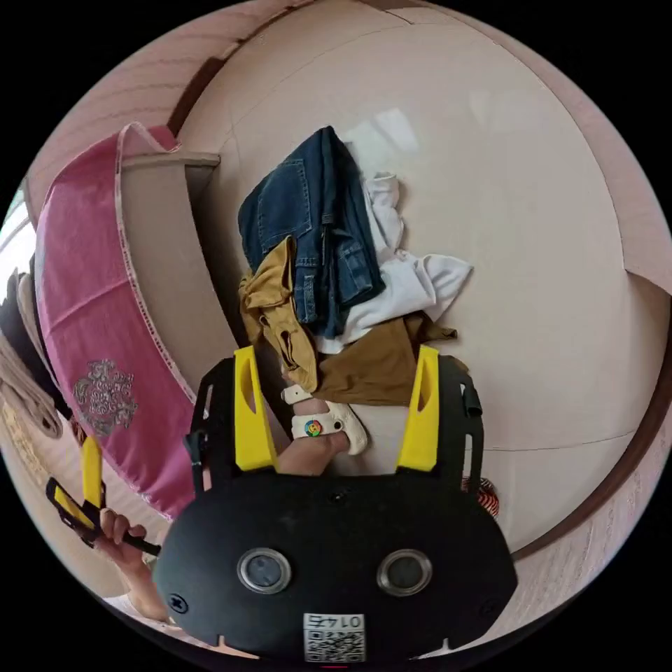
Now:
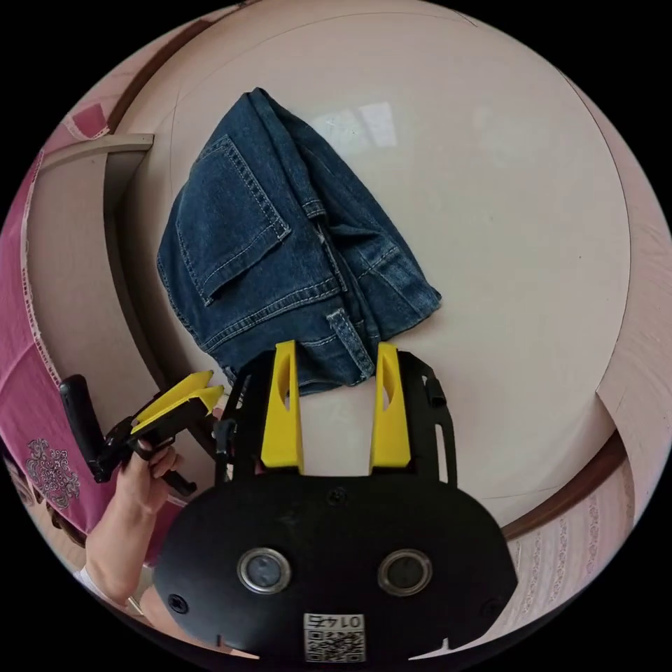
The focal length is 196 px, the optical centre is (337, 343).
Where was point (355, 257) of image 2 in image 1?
moved
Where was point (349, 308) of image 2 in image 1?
moved
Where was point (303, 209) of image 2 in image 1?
moved
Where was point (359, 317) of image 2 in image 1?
moved
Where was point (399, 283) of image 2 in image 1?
moved
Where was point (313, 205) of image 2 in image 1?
moved
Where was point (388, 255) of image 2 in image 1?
moved
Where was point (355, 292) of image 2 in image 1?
moved
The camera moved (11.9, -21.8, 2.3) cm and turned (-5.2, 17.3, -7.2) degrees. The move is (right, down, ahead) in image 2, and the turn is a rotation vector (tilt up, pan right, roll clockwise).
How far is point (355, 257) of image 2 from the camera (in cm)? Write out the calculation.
Same point in image 1: it moved, so can't triangulate
Depth ≈ 12.5 cm
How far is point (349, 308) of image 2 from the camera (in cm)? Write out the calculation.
Same point in image 1: it moved, so can't triangulate
Depth ≈ 12.9 cm
